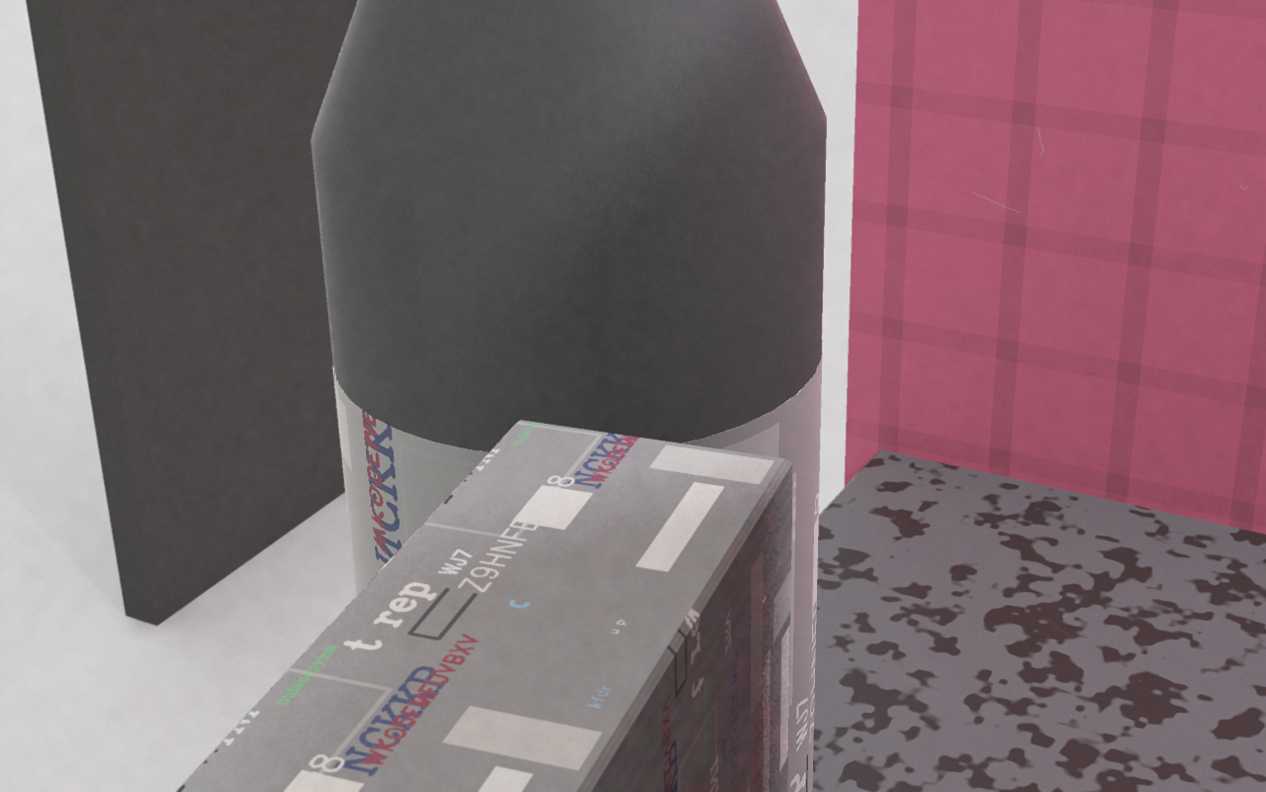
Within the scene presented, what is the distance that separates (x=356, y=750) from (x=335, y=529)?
2076 millimetres

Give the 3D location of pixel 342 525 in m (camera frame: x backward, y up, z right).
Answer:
(-2.225, -0.151, -0.340)

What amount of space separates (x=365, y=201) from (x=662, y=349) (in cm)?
4.5

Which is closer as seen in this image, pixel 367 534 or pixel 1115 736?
pixel 367 534

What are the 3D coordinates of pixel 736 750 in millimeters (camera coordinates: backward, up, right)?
(-211, -39, 11)

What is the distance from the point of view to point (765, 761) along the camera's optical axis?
0.225m

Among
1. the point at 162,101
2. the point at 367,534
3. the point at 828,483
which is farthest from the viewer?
the point at 828,483

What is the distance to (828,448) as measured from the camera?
2371 mm

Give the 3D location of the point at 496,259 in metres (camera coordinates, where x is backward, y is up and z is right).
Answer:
(-0.252, 0.018, -0.018)

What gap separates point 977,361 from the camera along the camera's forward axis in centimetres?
55.9

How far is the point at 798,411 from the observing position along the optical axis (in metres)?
0.281

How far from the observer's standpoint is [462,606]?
7.51 inches

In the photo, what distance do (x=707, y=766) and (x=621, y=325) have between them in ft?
0.242

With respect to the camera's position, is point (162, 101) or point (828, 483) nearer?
point (162, 101)

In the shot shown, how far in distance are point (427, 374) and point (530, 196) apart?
3.2 cm

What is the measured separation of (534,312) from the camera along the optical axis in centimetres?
25.4

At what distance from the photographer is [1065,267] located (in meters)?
0.534

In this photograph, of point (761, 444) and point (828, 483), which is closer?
point (761, 444)

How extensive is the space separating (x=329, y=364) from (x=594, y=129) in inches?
78.57

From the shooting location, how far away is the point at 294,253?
6.933 feet

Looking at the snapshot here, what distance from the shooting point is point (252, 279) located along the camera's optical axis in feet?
6.751

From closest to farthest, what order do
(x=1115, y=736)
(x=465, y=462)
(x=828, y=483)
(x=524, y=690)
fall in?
(x=524, y=690) < (x=465, y=462) < (x=1115, y=736) < (x=828, y=483)

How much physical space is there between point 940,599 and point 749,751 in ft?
0.984
